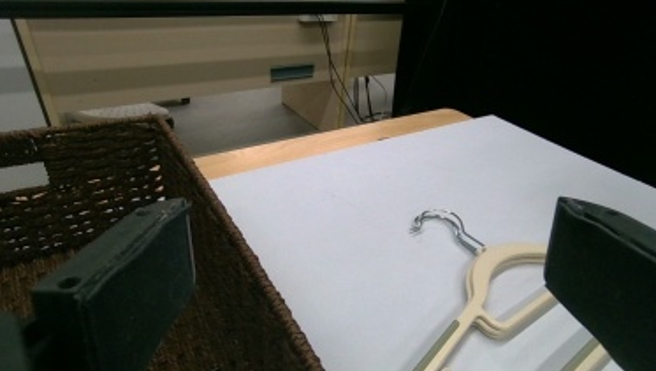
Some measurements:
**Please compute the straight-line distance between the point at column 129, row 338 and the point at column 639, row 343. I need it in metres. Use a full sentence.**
A straight line from the point at column 129, row 338 to the point at column 639, row 343 would be 0.094 m long.

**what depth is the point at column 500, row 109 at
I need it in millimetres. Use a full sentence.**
The camera sees the point at column 500, row 109 at a depth of 1231 mm.

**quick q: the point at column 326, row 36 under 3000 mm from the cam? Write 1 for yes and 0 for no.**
1

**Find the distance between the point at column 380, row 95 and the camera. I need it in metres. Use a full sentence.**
Relative to the camera, the point at column 380, row 95 sits at a depth of 2.135 m.

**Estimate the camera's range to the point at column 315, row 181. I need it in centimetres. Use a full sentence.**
The point at column 315, row 181 appears at a camera distance of 49.2 cm.

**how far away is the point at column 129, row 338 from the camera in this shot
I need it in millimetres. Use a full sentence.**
In camera coordinates, the point at column 129, row 338 has a depth of 67 mm.

